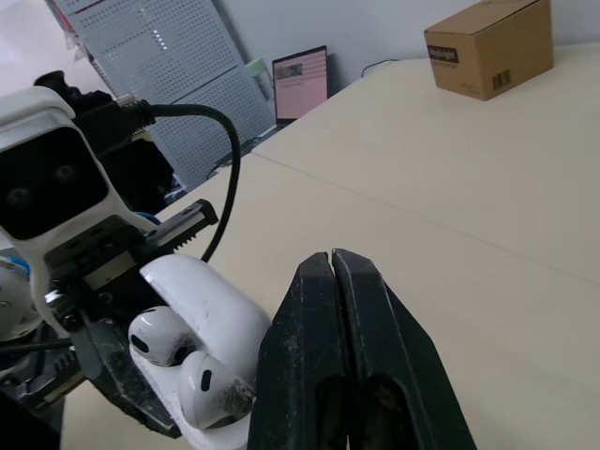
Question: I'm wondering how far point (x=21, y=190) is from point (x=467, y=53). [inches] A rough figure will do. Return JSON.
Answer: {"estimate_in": 22}

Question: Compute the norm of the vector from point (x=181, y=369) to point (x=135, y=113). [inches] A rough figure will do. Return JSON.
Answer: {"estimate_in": 5}

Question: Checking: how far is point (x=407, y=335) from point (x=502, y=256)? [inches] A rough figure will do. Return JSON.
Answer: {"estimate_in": 11}

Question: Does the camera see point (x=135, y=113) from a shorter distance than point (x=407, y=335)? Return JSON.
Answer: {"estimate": false}

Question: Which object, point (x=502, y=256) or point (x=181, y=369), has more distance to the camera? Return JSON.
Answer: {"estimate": "point (x=502, y=256)"}

